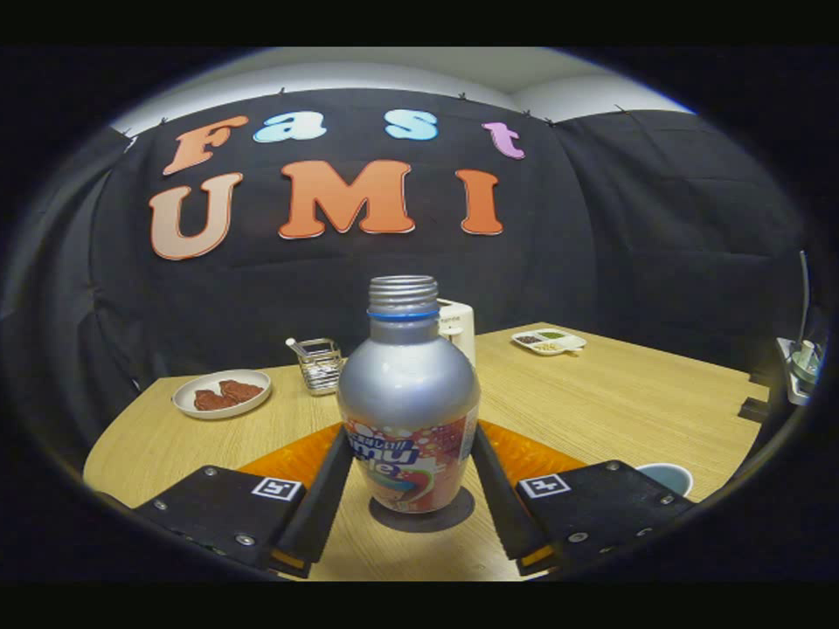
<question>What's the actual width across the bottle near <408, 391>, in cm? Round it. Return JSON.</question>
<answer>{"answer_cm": 6}</answer>
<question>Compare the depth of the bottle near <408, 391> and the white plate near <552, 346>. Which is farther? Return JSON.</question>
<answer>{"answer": "white plate"}</answer>
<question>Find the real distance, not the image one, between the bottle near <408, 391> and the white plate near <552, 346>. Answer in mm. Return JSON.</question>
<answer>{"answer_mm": 556}</answer>
